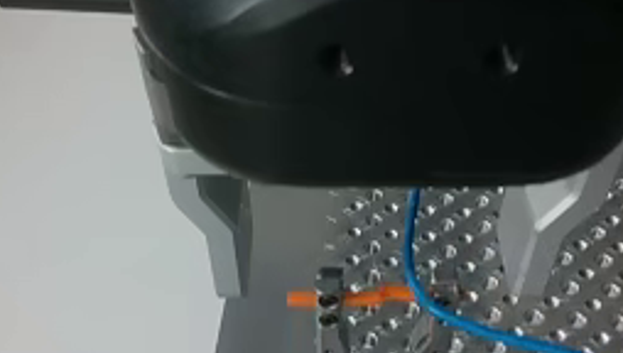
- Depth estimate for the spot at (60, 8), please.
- Roughly 65.7 cm from the viewpoint.
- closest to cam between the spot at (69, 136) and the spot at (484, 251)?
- The spot at (484, 251) is closer to the camera.
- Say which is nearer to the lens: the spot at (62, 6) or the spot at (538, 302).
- Looks like the spot at (538, 302).
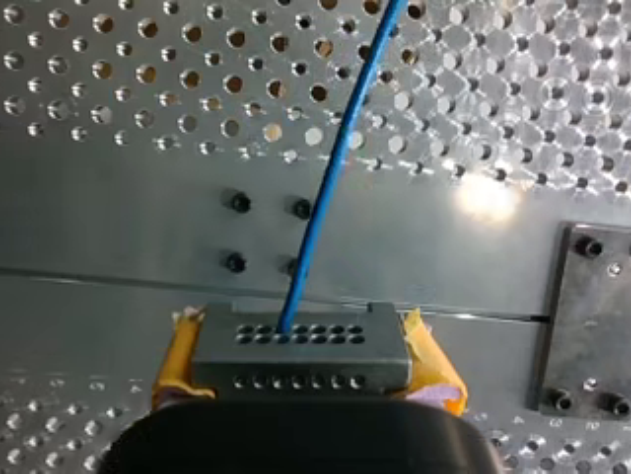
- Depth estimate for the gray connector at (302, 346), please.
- Roughly 11.0 cm from the viewpoint.
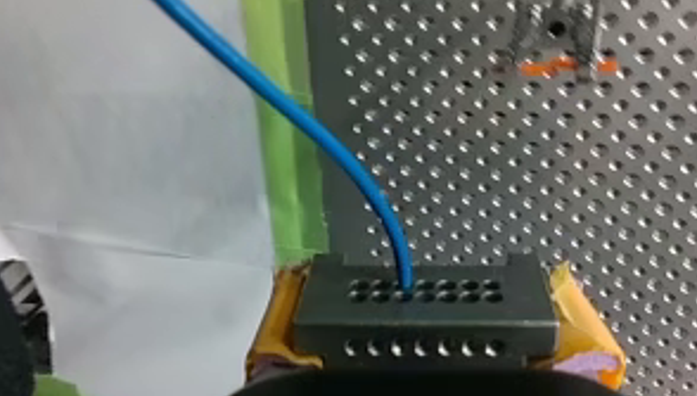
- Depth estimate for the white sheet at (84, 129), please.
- Roughly 54.2 cm from the viewpoint.
